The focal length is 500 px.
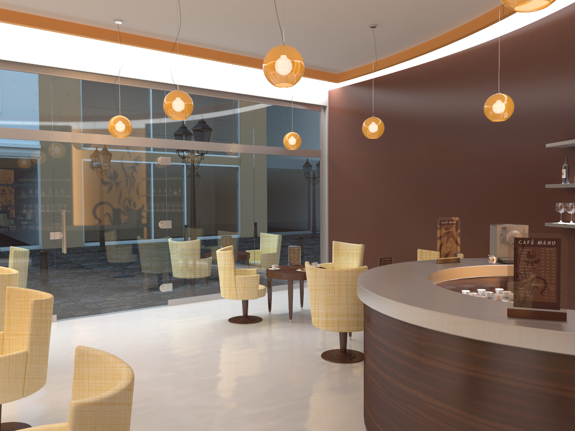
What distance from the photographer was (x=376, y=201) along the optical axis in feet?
28.6

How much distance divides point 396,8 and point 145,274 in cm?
517

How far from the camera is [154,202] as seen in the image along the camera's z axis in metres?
7.73

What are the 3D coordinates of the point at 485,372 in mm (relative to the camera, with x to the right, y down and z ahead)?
(964, 762, 2419)

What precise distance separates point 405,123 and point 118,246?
16.1 feet

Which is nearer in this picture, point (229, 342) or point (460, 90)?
point (229, 342)

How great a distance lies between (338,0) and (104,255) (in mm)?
4751

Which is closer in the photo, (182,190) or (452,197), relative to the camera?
(452,197)

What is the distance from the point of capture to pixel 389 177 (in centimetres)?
846

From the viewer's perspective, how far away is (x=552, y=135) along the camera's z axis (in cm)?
573

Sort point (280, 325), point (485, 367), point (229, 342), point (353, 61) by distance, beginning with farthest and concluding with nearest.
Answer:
point (353, 61) → point (280, 325) → point (229, 342) → point (485, 367)

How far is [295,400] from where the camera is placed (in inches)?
164

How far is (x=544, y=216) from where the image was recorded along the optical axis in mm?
5850

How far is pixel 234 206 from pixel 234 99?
6.06 feet

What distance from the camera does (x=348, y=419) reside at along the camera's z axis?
3.80 m

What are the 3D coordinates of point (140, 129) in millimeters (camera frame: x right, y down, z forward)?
(-2242, -1311, 7575)

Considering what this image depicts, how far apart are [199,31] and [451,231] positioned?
4451 millimetres

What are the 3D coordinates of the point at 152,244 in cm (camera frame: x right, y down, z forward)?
(-210, 45, 773)

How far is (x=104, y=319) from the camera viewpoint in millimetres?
7042

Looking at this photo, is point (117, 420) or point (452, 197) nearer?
point (117, 420)

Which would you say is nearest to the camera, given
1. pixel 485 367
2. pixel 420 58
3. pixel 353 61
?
pixel 485 367

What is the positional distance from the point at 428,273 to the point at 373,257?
4.94 meters

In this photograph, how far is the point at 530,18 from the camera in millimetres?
6069
